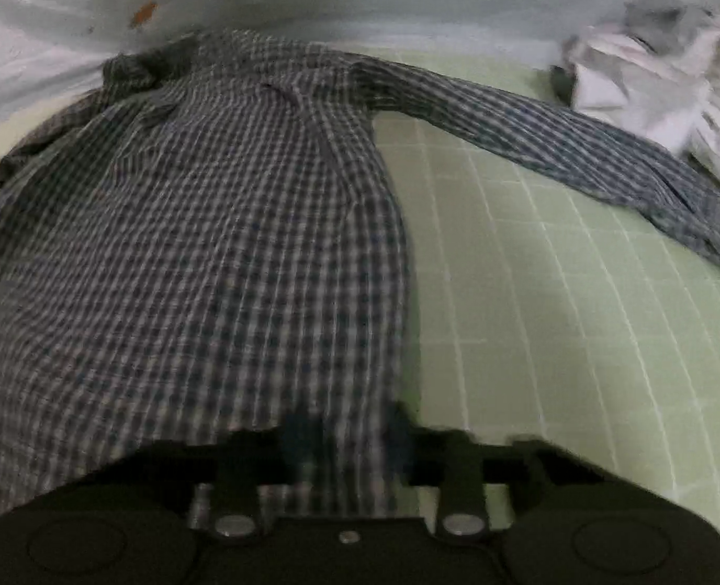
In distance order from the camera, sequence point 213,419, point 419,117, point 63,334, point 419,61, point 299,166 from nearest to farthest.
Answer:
point 213,419 → point 63,334 → point 299,166 → point 419,117 → point 419,61

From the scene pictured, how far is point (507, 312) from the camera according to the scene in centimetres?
19.4

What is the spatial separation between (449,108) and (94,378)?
31.6 centimetres

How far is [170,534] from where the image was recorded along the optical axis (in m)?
0.046

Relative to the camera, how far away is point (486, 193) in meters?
0.258

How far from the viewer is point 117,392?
156 mm

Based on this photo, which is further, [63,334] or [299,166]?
[299,166]

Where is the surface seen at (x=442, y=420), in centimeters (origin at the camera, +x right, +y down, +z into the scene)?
(3.5, 5.4, 15.7)

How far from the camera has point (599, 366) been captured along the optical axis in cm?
17.4

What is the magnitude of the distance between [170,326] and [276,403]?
0.071 metres

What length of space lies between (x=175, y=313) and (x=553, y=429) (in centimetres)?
19.3

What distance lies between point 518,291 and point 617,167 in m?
0.174

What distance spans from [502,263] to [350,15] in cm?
48.7

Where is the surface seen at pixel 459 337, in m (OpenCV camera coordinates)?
(0.048, 0.021, 0.184)

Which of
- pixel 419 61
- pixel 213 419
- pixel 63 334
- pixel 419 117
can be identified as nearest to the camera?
pixel 213 419

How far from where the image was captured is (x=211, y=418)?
15.2cm

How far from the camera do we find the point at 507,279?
8.22 inches

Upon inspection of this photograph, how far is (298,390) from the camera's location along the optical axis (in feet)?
0.530

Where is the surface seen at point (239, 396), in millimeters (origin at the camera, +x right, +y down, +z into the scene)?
(-52, 45, 159)

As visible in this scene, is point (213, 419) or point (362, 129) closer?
point (213, 419)

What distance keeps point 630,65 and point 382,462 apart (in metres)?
0.396

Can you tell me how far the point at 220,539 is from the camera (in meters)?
0.048

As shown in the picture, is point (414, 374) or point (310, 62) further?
point (310, 62)
